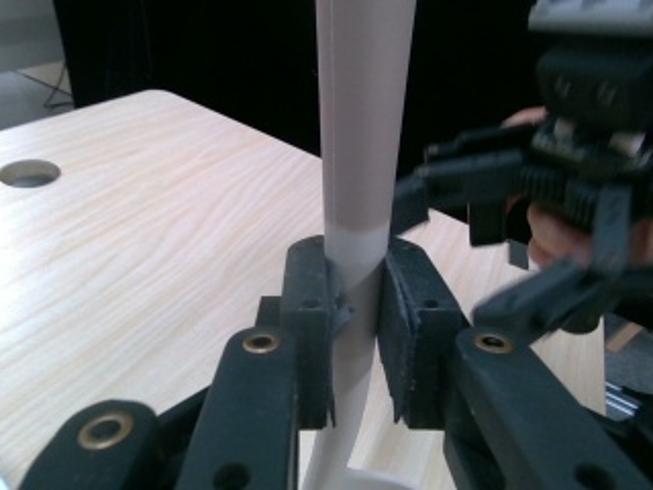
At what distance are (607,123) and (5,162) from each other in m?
0.47

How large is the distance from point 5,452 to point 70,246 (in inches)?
6.42

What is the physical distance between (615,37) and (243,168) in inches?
14.87

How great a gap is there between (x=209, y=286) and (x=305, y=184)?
0.631 feet

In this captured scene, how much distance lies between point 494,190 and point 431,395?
0.498 feet

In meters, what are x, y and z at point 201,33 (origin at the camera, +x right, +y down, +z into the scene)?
(-0.345, -0.579, 1.197)

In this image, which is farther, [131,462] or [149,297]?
[149,297]

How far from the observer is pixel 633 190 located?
0.17m

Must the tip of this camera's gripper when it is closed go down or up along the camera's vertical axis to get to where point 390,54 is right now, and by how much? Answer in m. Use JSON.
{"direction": "up", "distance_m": 0.036}

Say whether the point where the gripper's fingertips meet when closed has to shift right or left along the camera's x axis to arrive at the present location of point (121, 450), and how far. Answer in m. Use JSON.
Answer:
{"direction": "left", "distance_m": 0.030}

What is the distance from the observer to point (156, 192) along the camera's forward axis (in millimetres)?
417

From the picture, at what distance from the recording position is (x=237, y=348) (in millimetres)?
68

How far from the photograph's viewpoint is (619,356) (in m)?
1.45

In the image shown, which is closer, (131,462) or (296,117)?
(131,462)

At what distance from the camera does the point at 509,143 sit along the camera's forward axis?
0.22m

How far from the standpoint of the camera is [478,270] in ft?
1.42

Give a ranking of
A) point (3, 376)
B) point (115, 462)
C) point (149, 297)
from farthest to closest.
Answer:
point (149, 297)
point (3, 376)
point (115, 462)

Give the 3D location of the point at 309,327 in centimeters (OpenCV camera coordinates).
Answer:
(-0.3, 1.4, 7.3)

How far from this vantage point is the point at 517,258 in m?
0.47

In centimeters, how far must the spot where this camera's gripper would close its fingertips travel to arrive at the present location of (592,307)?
9.1

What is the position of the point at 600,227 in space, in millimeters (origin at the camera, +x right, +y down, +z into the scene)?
(98, -6, 161)

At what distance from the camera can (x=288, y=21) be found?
1.05 meters

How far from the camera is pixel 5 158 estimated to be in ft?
1.33

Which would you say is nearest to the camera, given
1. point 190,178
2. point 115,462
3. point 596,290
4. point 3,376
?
point 115,462

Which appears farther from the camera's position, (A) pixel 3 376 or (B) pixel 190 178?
(B) pixel 190 178

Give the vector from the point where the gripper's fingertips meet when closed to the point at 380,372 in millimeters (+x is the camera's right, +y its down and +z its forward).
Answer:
(32, 82, 197)

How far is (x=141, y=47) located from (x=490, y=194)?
1377 millimetres
